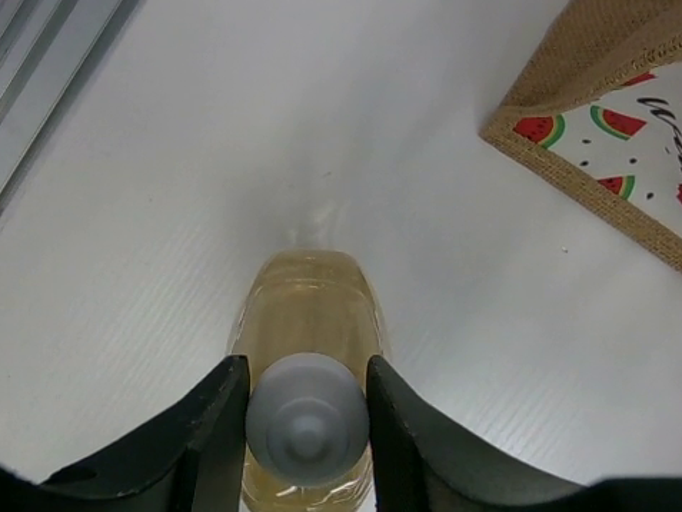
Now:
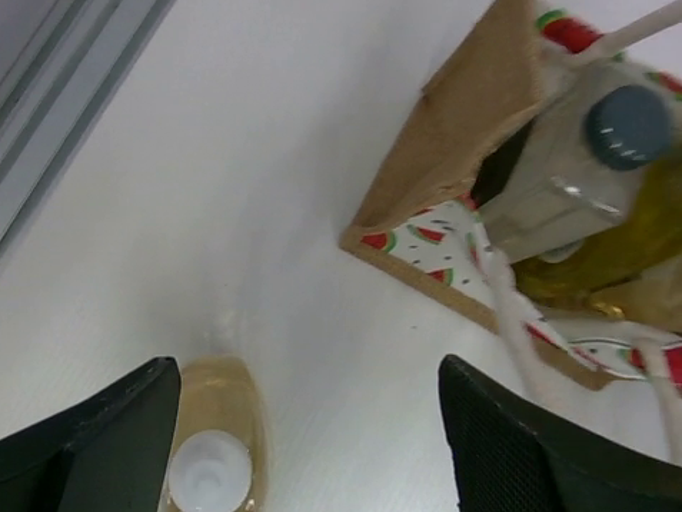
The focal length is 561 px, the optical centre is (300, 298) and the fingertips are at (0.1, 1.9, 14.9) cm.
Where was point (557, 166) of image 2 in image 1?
out of view
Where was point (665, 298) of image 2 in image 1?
out of view
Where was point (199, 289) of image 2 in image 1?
[290, 180]
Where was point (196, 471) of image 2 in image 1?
[283, 418]
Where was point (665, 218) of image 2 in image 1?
out of view
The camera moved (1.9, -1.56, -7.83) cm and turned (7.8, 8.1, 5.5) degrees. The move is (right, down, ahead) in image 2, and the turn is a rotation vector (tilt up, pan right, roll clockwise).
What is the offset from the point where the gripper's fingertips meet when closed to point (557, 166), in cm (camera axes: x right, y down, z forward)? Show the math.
In image 1: out of view, so can't triangulate
Estimated depth ≈ 25.5 cm
Right of the camera = (x - centre x) · depth / focal length = (557 - 300) · 25.5 / 561 = 11.7 cm
Down from the camera = (y - centre y) · depth / focal length = (166 - 298) · 25.5 / 561 = -6.0 cm
Offset = (right, down, depth) - fingertips = (11.7, -6.0, 25.5) - (0.1, 1.9, 14.9) = (11.6, -7.9, 10.6) cm
If I closed now, would that point be between the fingertips? no
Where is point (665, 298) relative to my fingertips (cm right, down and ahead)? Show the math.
In image 1: out of view, so can't triangulate
Estimated depth ≈ 29.2 cm
Right of the camera ≈ 19.3 cm
Down from the camera ≈ 0.0 cm
Offset = (right, down, depth) - fingertips = (19.3, 0.0, 29.2) - (0.1, 1.9, 14.9) = (19.2, -1.9, 14.3) cm
If I closed now, would that point be between the fingertips? no
